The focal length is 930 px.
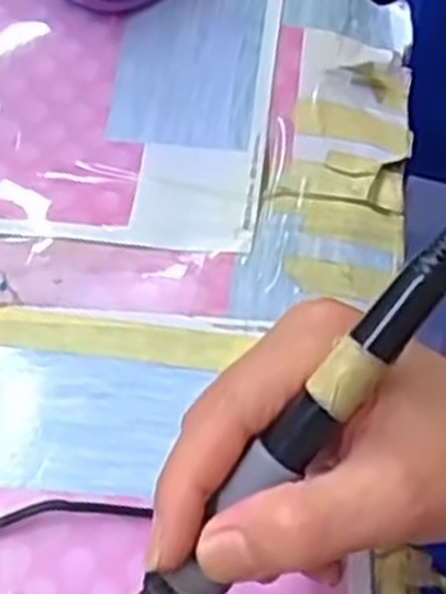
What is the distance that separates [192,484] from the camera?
255mm

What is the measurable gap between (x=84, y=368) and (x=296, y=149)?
5.71 inches

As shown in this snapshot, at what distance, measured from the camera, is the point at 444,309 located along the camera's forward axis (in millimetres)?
915

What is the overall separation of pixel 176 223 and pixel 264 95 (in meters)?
0.08

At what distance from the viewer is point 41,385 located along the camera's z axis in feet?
1.24

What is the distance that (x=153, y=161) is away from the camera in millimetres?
433

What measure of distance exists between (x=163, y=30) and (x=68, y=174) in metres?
0.09

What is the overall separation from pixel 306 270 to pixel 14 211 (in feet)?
0.45

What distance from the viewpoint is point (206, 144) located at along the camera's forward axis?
0.43 metres

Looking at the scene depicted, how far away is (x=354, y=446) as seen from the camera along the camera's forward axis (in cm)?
26.0

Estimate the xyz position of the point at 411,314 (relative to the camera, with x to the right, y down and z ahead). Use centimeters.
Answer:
(4.9, 0.4, 24.7)

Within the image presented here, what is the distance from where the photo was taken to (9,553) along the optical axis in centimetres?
34.6

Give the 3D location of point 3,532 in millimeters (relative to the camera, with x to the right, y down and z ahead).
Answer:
(-81, 85, 349)

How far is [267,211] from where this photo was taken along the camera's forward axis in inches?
16.65

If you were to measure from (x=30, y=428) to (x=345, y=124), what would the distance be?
204mm

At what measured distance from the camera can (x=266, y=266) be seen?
0.41 meters

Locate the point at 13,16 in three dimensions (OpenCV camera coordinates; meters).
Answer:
(-0.109, -0.146, 0.468)

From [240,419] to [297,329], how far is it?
3.0cm
